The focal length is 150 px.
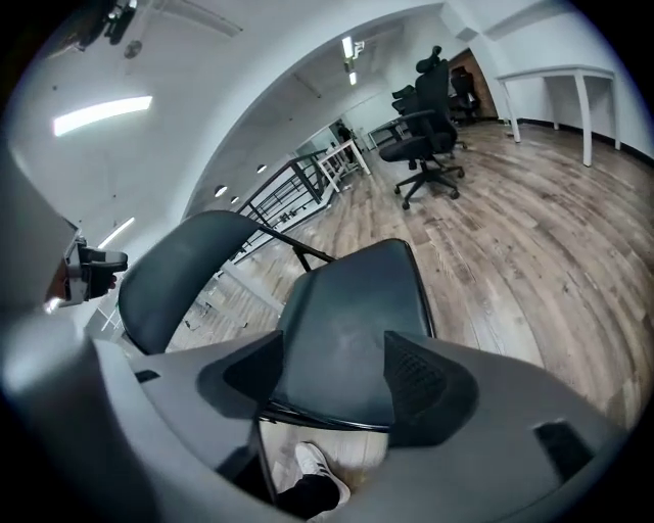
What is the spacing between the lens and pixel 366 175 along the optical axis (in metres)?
2.825

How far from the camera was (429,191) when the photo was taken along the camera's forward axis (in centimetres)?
115.3

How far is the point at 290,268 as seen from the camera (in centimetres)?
166.7

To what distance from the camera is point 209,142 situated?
6.915 ft

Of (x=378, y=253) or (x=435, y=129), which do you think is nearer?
(x=378, y=253)

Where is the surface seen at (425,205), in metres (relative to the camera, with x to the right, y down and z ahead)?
(0.752, -0.401, 1.054)

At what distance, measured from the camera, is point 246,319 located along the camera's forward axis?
1423 millimetres

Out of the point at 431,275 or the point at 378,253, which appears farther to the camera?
the point at 431,275

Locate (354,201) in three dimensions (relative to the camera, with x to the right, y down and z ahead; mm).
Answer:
(346, -770, 2050)

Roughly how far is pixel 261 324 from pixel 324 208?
2.106 metres

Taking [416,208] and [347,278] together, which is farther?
[416,208]

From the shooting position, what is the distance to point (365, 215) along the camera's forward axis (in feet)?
5.034

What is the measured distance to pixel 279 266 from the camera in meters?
1.918

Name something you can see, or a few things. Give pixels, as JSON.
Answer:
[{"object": "seat", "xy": [353, 328]}]

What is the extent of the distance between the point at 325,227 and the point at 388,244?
1.629 meters

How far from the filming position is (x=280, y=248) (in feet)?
8.190

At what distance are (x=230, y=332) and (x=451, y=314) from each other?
1933mm

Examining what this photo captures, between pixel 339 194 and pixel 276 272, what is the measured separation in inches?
74.51
